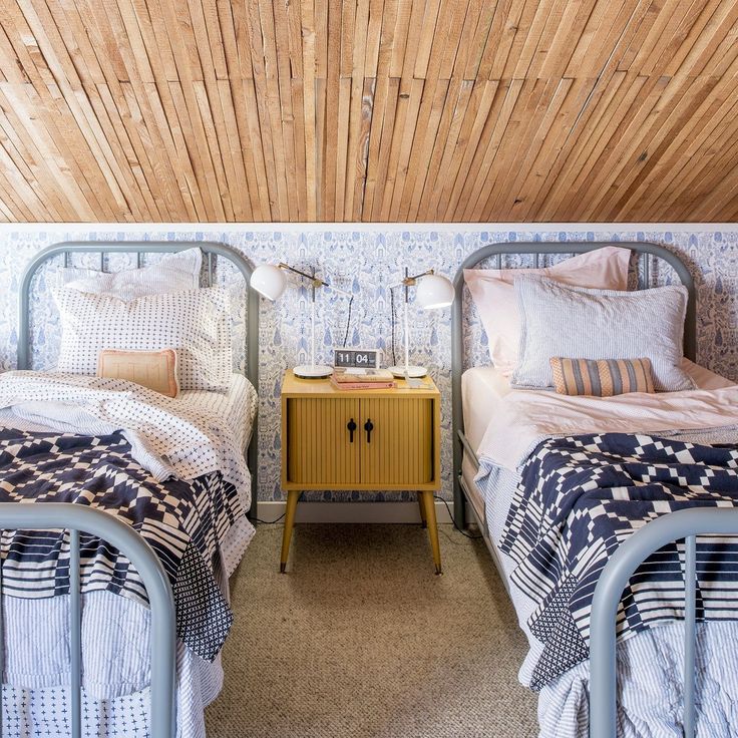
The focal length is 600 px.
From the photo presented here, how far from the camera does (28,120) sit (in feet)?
6.98

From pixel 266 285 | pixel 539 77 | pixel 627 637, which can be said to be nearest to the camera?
pixel 627 637

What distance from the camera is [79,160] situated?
2330 mm

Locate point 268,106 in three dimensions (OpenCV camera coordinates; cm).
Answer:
(-35, -91, 206)

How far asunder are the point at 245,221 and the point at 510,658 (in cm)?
202

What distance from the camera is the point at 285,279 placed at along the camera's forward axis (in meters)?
2.48

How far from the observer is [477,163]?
2.35 metres

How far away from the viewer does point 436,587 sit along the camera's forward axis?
215 cm

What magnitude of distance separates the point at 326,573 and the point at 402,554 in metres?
0.34

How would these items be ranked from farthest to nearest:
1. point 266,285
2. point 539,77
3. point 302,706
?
point 266,285 → point 539,77 → point 302,706

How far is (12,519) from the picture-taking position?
95 cm

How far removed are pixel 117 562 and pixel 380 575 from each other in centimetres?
134

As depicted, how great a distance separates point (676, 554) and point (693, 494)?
0.25 meters

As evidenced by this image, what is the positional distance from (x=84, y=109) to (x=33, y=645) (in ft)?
5.85

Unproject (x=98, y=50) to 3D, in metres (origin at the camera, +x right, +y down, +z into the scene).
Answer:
(-0.83, -0.98, 1.84)

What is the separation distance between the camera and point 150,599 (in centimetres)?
99

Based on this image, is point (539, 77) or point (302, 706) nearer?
point (302, 706)

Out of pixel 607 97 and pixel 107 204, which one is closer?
pixel 607 97

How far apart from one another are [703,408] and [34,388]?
1.99m

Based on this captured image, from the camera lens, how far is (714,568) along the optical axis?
1.00 meters

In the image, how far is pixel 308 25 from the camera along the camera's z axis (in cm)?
174

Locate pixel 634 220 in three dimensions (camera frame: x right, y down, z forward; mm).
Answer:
(1202, -675, 2701)

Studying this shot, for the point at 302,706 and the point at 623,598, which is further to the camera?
the point at 302,706
